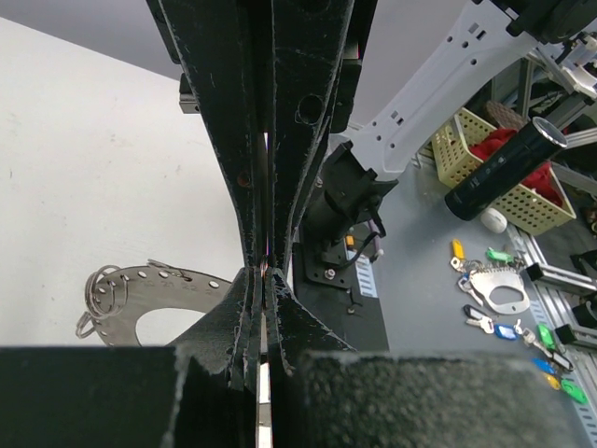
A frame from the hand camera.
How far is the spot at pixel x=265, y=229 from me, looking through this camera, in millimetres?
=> 149 mm
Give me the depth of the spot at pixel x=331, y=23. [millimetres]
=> 112 mm
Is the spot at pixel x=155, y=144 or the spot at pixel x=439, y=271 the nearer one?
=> the spot at pixel x=155, y=144
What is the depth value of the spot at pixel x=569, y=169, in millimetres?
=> 3049 mm
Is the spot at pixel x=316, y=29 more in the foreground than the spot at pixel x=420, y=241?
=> yep
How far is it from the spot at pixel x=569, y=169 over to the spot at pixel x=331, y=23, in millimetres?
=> 3534 mm
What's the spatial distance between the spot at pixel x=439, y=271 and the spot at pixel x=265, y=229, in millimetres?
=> 583 mm
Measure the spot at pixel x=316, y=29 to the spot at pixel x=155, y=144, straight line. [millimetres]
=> 483 mm
